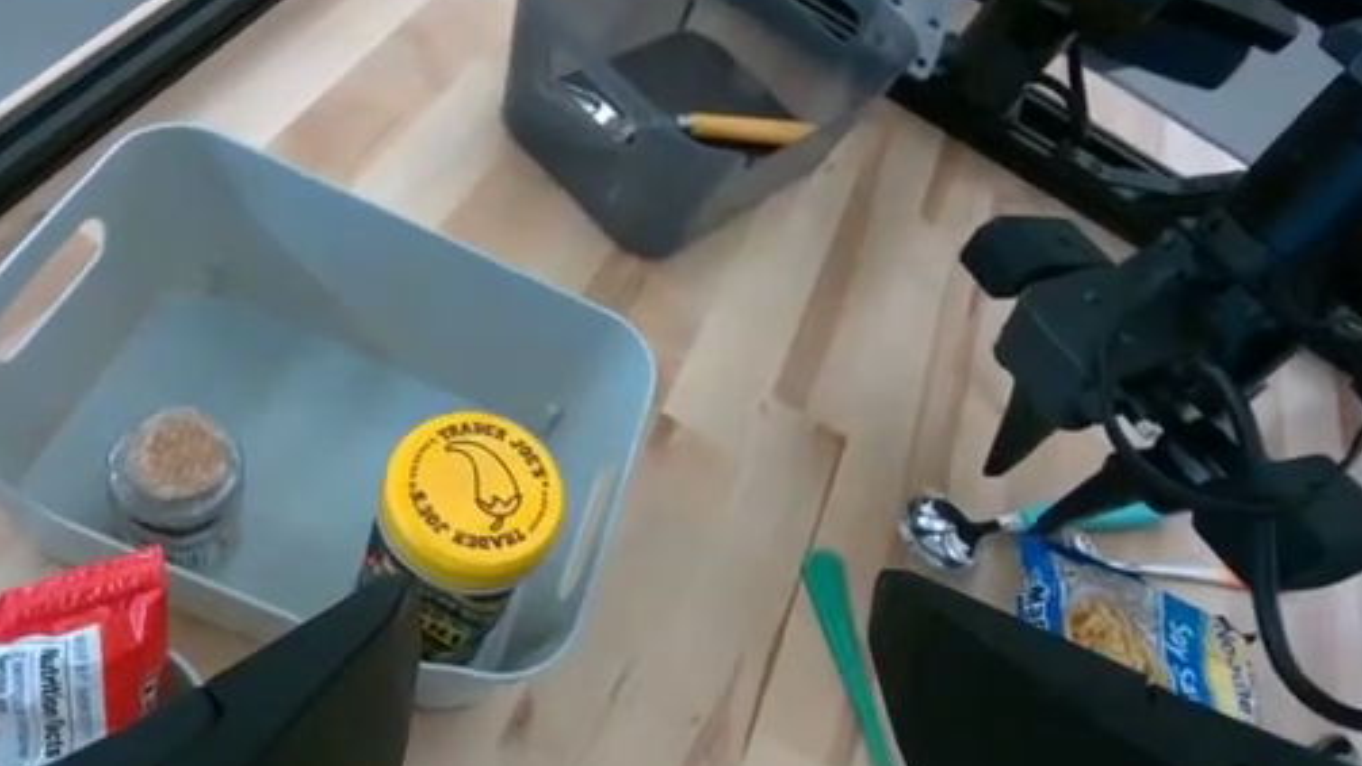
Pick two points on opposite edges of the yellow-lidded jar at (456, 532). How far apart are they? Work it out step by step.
True size ≈ 4.4 cm
Opposite edges: (383, 482), (524, 578)
Size in pixels = √((524 − 383)² + (578 − 482)²) = 171 px
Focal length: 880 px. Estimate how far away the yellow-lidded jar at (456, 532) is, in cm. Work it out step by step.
Depth = focal length × true size / size in pixels = 880 × 4.4 / 171 = 22.6 cm
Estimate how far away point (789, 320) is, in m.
0.454
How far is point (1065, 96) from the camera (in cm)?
60.3
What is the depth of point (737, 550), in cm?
37.9
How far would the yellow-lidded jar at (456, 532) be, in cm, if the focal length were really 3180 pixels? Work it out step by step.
Depth = focal length × true size / size in pixels = 3180 × 4.4 / 171 = 81.8 cm
